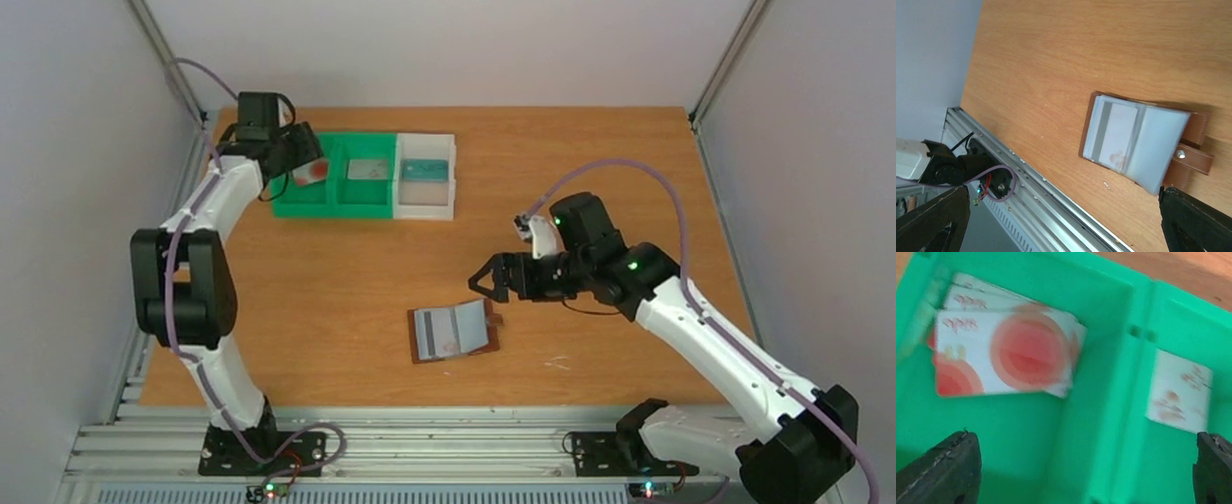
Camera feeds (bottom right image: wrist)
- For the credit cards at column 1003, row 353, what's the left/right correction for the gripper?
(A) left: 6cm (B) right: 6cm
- A
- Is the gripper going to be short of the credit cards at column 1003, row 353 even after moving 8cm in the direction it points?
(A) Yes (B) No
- A
